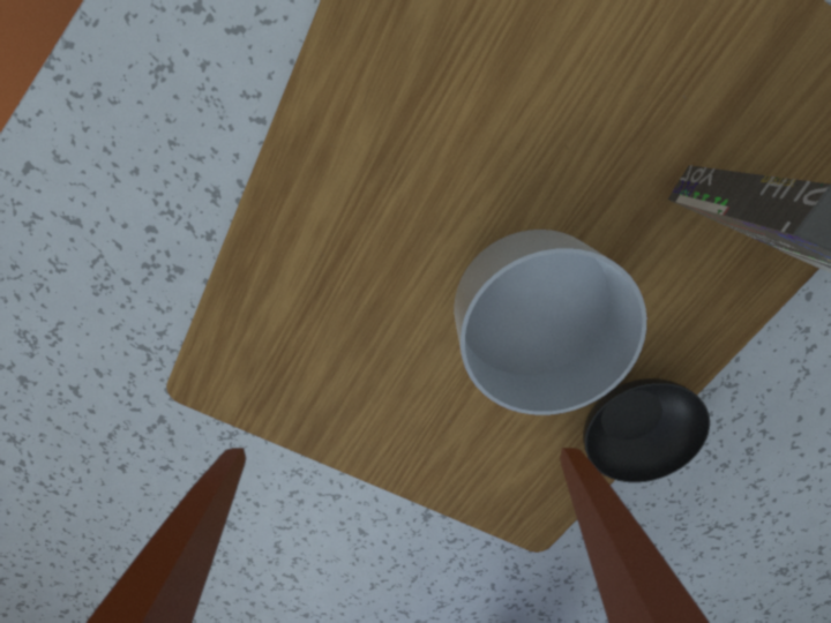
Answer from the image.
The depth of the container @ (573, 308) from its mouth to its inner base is 4.6 centimetres.
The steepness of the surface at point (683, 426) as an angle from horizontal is 44 degrees.
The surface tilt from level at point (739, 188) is 90 degrees.
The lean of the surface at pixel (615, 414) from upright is 90 degrees.
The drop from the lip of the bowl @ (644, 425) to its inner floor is 2.5 centimetres.
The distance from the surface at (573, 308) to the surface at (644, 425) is 13.0 centimetres.
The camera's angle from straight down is 23 degrees.
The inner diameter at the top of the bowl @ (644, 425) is 9.1 centimetres.
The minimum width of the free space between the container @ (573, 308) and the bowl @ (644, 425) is 2.9 centimetres.
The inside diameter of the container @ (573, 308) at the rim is 10.9 centimetres.
